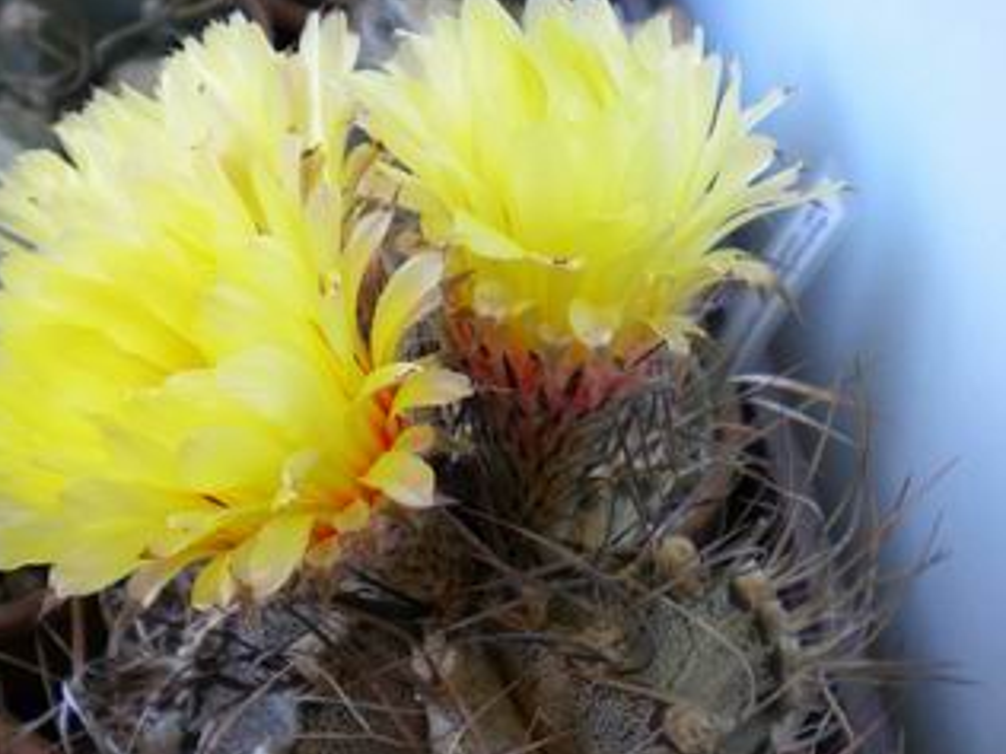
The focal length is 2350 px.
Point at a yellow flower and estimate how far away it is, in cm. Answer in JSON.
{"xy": [195, 338], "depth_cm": 26.2}
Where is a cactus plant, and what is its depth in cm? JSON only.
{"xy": [444, 602], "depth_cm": 30.5}
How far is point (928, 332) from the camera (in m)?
0.38
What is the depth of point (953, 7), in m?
0.37
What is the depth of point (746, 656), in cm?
31.6
